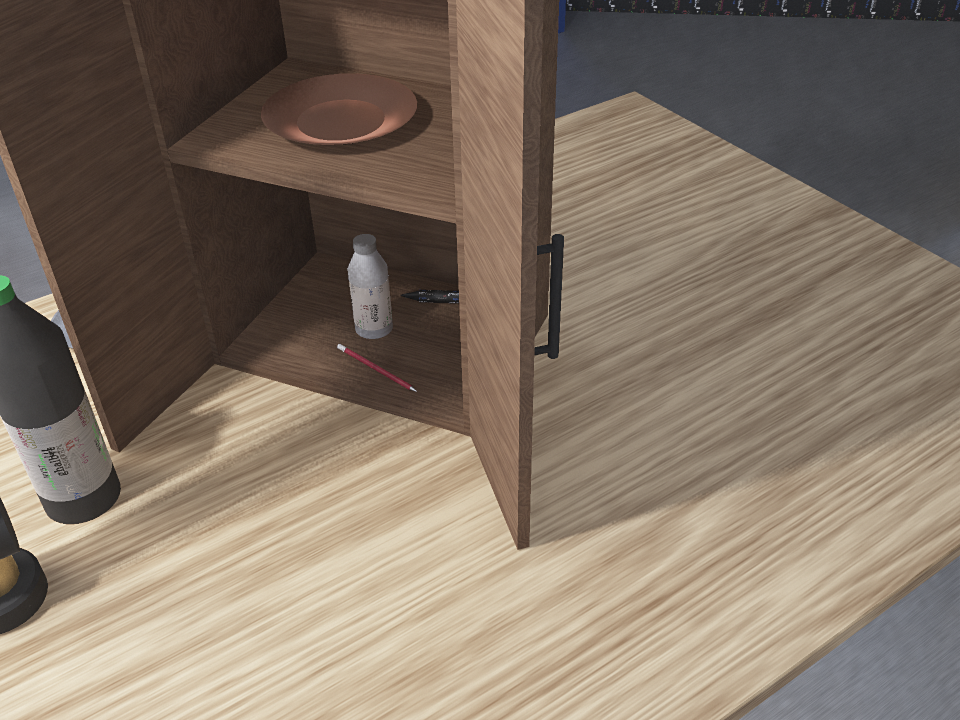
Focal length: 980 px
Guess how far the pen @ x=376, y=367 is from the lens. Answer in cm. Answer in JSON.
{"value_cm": 129.8}
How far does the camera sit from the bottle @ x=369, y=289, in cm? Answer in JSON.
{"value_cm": 129.8}
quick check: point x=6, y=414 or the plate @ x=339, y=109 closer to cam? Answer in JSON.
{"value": "point x=6, y=414"}
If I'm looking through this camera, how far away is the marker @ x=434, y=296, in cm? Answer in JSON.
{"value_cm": 140.0}
